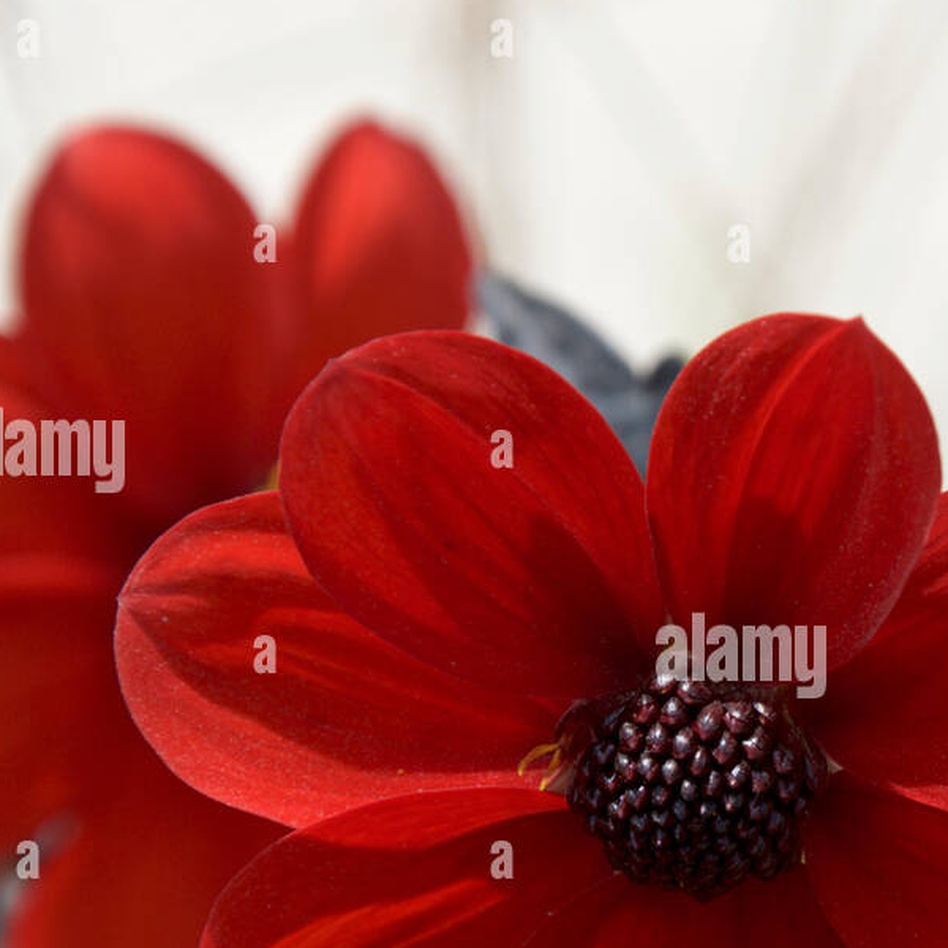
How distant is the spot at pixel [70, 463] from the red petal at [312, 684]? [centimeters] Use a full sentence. Between the red petal at [312, 684] and the spot at pixel [70, 463], the distance is 7.9 centimeters.
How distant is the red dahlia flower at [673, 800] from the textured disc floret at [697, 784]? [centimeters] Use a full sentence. Between the textured disc floret at [697, 784] and the red dahlia flower at [673, 800], the distance is 0.3 centimeters.
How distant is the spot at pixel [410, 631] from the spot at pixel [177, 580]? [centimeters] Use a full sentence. Between the spot at pixel [177, 580] and the spot at pixel [410, 631], the distance is 1.8 centimeters.
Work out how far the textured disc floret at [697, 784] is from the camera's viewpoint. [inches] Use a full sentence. Seen from the camera, the textured disc floret at [697, 784] lies at a depth of 6.6 inches.
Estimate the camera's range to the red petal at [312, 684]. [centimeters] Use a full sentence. The red petal at [312, 684] appears at a camera distance of 17.0 centimeters.
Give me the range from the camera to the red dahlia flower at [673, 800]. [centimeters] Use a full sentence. The red dahlia flower at [673, 800] has a depth from the camera of 16.5 centimeters.
